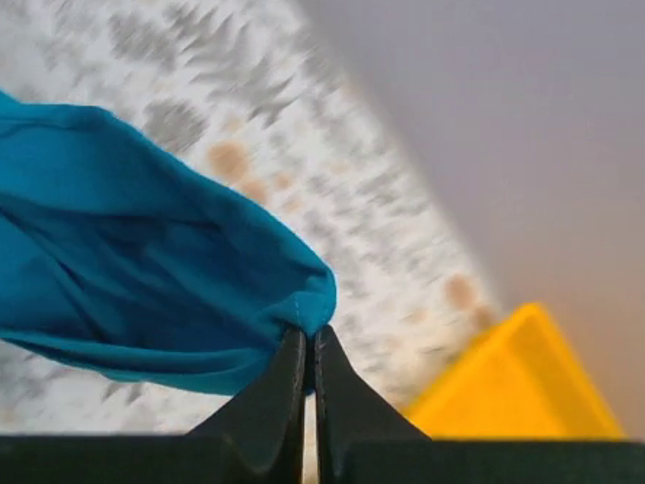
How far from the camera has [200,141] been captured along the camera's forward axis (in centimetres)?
55.1

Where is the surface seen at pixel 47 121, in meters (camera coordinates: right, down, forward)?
(-0.127, -0.056, 0.262)

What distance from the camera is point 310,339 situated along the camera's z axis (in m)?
0.133

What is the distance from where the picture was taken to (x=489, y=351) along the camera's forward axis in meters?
0.560

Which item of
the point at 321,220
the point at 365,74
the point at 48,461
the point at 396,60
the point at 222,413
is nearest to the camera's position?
the point at 48,461

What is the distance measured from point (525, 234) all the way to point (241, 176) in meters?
0.310

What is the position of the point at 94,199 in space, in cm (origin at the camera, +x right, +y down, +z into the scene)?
(-10.4, -1.9, 25.8)

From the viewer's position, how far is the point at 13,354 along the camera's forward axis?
0.429 metres

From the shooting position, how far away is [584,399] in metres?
0.603

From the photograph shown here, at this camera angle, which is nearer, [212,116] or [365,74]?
[212,116]

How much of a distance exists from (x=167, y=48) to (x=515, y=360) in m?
0.501

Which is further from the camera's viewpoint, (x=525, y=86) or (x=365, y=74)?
(x=365, y=74)

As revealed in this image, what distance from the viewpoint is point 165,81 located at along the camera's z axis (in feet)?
1.811

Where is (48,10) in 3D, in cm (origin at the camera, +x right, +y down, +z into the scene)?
(-24.9, -21.0, 51.9)

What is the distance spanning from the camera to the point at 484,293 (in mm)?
661

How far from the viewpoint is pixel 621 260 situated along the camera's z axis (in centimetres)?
55.1

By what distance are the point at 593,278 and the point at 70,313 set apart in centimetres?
51.1

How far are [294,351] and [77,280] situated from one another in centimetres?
17.5

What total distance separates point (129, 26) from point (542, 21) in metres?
0.379

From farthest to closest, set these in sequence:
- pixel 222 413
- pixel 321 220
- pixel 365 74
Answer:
pixel 365 74
pixel 321 220
pixel 222 413

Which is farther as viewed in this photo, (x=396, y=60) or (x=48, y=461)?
(x=396, y=60)

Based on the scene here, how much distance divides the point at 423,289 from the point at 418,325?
42mm

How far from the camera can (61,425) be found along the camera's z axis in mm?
430
